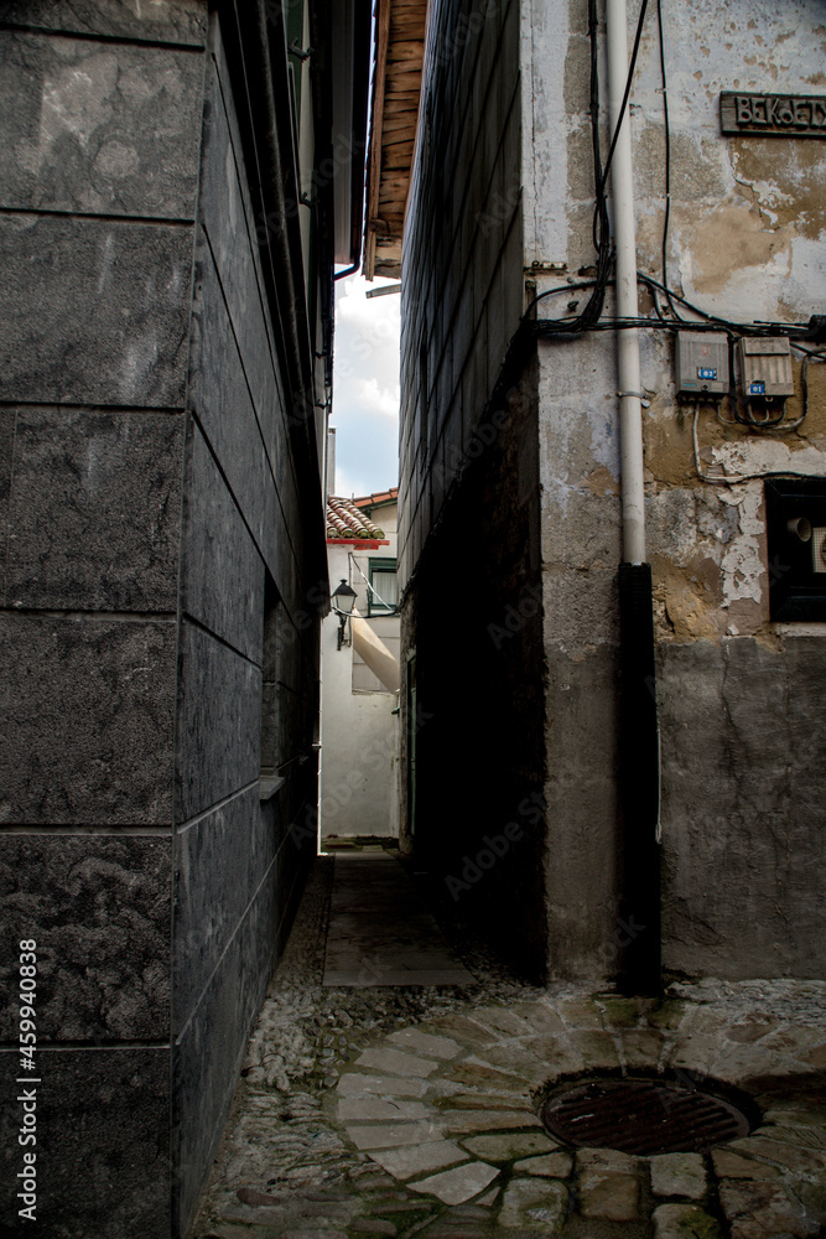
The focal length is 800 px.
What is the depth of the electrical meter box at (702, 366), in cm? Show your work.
Edges: (702, 331), (702, 393)
Real size: about 30.3 cm
Apparent size = 393 - 331 = 62 px
Distance from the camera = focal length * real size / apparent size = 800 * 30.3 / 62 = 391.0 cm
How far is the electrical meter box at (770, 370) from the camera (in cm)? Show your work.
Edges: (766, 336), (766, 396)
Real size: about 29.9 cm
Apparent size = 396 - 336 = 60 px
Distance from the camera = focal length * real size / apparent size = 800 * 29.9 / 60 = 398.7 cm
